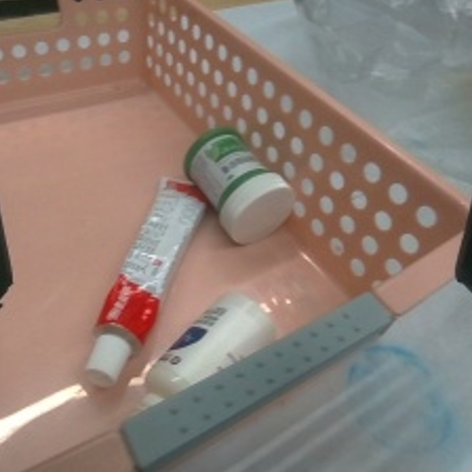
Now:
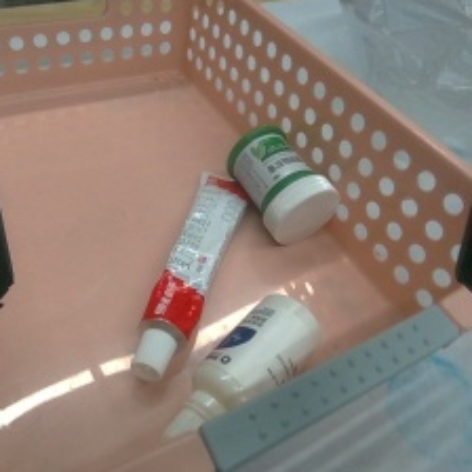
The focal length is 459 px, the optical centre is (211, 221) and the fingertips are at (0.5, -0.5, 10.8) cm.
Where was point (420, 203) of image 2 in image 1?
[368, 195]
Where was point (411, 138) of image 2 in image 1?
[355, 131]
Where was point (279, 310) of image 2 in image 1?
[231, 309]
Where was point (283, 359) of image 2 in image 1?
[234, 356]
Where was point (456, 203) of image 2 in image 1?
[400, 192]
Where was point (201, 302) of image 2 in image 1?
[156, 305]
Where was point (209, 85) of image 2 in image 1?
[169, 91]
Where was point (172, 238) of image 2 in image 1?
[129, 243]
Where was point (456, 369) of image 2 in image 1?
[416, 359]
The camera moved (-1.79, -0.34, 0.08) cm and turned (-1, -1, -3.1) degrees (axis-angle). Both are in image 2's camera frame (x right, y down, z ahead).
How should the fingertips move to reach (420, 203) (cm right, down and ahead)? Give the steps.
Same point in image 1: (368, 195)
Lens distortion: small
With the camera's turn undone = (368, 195) rotated by (1, 1, 3.1) degrees = (379, 196)
Parallax in x = 379 - 420 = -41 px
Pixels from centre = 379 - 211 = 168 px
Depth = (focal length · move right - pixels from centre · move ahead) / parallax = (459 · (-1.79) - 168 · 0.08) / (-41) = (-821.61 - 13.44) / (-41) = -835.05 / (-41) = 20.4 cm
Right of the camera = (x - centre x) · depth / focal length = (420 - 211) · 20.4 / 459 = 9.3 cm
Down from the camera = (y - centre y) · depth / focal length = (203 - 221) · 20.4 / 459 = -0.8 cm
Offset = (right, down, depth) - fingertips = (9.3, -0.8, 20.4) - (0.5, -0.5, 10.8) = (8.8, -0.3, 9.6) cm
Is that point where the fingertips would close? no
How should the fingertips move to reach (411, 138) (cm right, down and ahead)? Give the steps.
Same point in image 1: (355, 131)
Lens distortion: small
With the camera's turn undone = (355, 131) rotated by (1, 1, 3.1) degrees = (369, 130)
Parallax in x = 369 - 411 = -42 px
Pixels from centre = 369 - 211 = 158 px
Depth = (focal length · move right - pixels from centre · move ahead) / parallax = (459 · (-1.79) - 158 · 0.08) / (-42) = (-821.61 - 12.64) / (-42) = -834.25 / (-42) = 19.9 cm
Right of the camera = (x - centre x) · depth / focal length = (411 - 211) · 19.9 / 459 = 8.7 cm
Down from the camera = (y - centre y) · depth / focal length = (138 - 221) · 19.9 / 459 = -3.6 cm
Offset = (right, down, depth) - fingertips = (8.7, -3.6, 19.9) - (0.5, -0.5, 10.8) = (8.2, -3.1, 9.1) cm
Is that point where the fingertips would close? no
